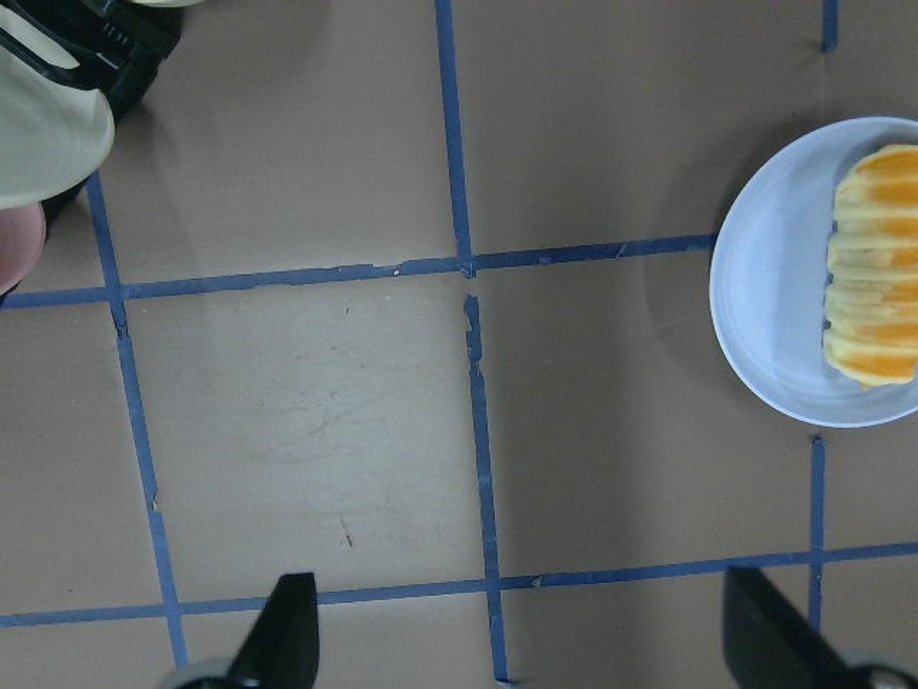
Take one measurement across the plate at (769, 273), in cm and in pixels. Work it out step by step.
Actual size: about 19.7 cm
Edge pixels: (814, 131), (814, 422)
Size in the image = 422 - 131 = 291 px
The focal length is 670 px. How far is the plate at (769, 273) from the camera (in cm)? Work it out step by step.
Distance = focal length * actual size / size in the image = 670 * 19.7 / 291 = 45.4 cm
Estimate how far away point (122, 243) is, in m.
0.448
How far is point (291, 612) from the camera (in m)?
0.125
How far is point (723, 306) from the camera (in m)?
0.452
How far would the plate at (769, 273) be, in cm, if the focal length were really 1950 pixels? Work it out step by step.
Distance = focal length * actual size / size in the image = 1950 * 19.7 / 291 = 132.0 cm
